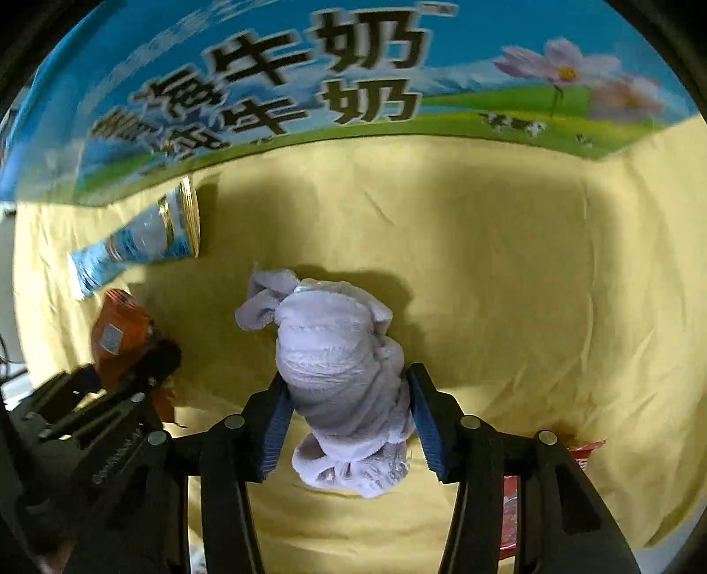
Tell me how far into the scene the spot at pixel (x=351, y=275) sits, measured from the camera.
119 millimetres
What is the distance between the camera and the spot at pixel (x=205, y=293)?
131 millimetres
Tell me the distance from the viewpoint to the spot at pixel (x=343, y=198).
115 millimetres
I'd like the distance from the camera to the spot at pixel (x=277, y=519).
142 millimetres
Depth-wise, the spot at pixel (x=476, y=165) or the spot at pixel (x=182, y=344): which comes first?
the spot at pixel (x=476, y=165)
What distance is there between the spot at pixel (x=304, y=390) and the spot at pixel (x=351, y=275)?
52 millimetres
